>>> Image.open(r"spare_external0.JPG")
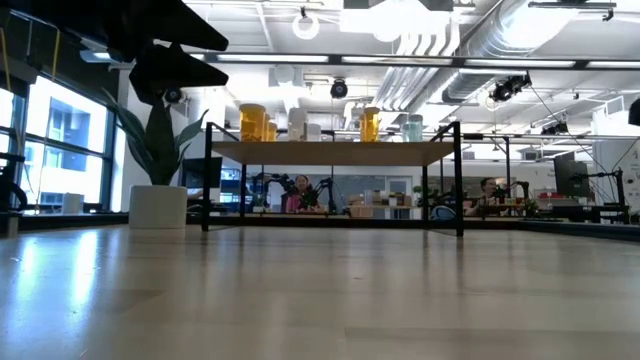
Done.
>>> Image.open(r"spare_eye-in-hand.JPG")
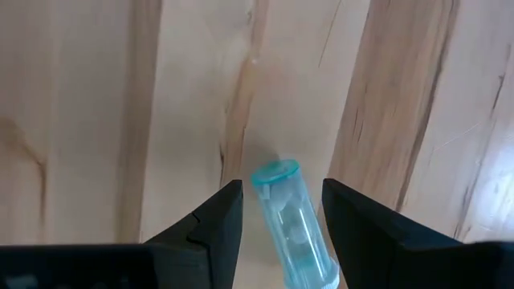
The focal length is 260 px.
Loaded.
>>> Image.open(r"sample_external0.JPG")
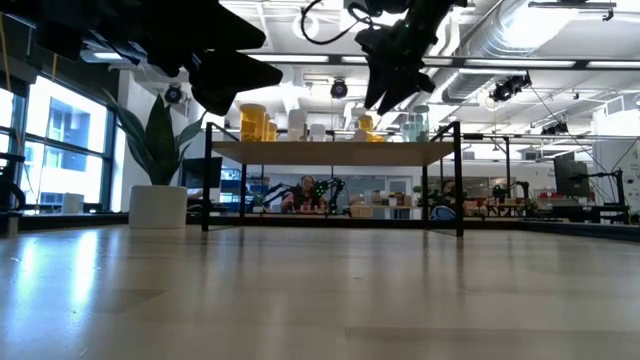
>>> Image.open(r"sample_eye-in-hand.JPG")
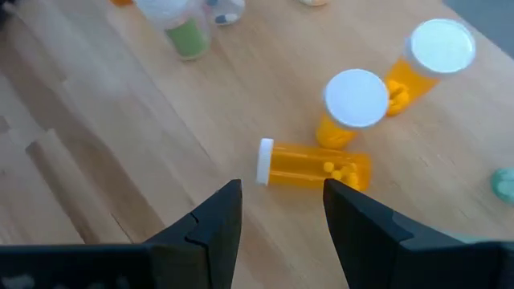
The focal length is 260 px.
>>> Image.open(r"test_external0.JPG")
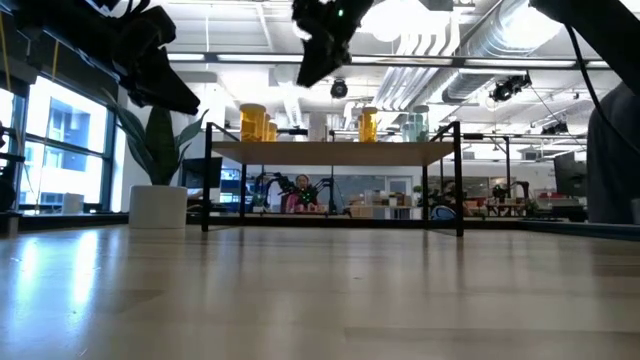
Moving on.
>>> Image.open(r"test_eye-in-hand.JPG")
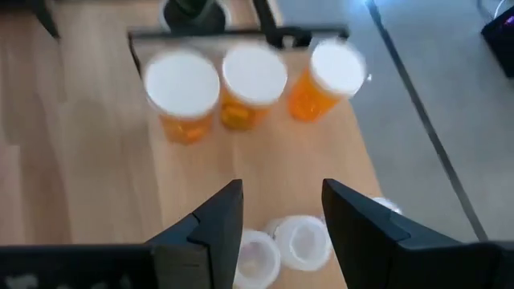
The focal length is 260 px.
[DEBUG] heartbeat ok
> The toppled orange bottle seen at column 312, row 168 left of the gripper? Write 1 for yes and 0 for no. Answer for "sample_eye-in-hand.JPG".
0
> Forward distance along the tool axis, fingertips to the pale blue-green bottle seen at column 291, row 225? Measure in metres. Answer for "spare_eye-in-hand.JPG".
Moving straight along its axis, the tool tip reaches the level of the pale blue-green bottle seen at column 291, row 225 after 0.006 meters.
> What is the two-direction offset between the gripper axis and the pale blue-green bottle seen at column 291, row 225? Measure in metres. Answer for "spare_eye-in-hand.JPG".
Lining the jaws up with the pale blue-green bottle seen at column 291, row 225 requires a translation of 0.004 meters right and 0.023 meters down.
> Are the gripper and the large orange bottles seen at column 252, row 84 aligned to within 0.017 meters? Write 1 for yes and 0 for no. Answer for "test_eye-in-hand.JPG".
0
